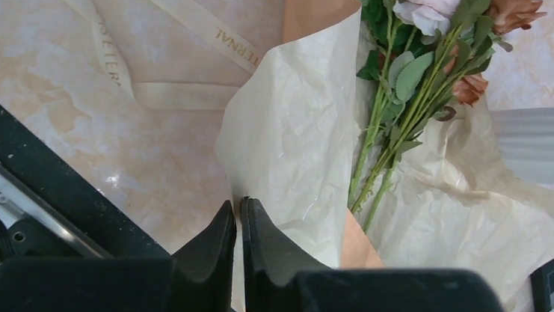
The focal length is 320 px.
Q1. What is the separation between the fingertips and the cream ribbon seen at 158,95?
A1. That's about 18.6 centimetres.

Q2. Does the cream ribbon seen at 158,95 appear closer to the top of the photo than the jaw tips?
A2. Yes.

